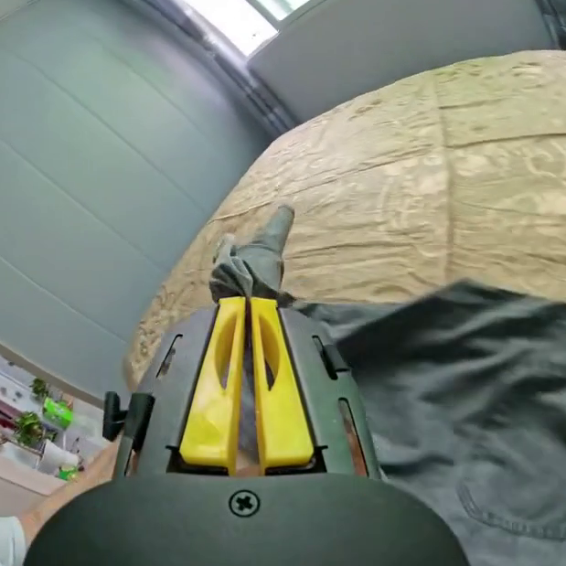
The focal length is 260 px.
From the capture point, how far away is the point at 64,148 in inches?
44.22

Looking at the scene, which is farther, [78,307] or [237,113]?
[237,113]

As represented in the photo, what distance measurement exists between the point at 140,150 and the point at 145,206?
0.415 metres

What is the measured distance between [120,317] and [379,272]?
1.653 meters

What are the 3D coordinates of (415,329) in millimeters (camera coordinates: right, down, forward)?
(176, 57, 310)

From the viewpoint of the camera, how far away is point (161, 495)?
0.039m

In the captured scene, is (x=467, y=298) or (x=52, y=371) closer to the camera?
(x=467, y=298)

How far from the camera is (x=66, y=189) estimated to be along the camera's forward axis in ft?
3.881

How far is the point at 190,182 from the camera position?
1797 mm

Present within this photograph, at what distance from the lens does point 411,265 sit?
0.418 m

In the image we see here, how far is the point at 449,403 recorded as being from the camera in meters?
0.238

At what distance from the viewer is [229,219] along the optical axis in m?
1.108

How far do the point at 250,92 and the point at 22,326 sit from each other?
2.492 metres

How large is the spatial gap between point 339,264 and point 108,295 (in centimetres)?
155.3

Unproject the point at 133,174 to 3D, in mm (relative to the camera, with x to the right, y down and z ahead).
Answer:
(-997, -779, 1492)

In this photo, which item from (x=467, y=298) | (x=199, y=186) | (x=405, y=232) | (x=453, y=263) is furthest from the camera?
(x=199, y=186)

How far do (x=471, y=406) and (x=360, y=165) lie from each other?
69.5cm

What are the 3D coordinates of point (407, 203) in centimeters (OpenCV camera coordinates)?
(27.0, -17.4, 51.3)

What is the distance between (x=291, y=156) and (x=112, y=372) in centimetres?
173.6

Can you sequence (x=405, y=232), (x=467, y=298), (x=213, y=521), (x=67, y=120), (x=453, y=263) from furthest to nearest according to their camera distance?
(x=67, y=120)
(x=405, y=232)
(x=453, y=263)
(x=467, y=298)
(x=213, y=521)

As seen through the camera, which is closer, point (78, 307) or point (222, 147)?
point (78, 307)

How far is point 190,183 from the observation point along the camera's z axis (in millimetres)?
1797

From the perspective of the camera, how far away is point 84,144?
1213mm
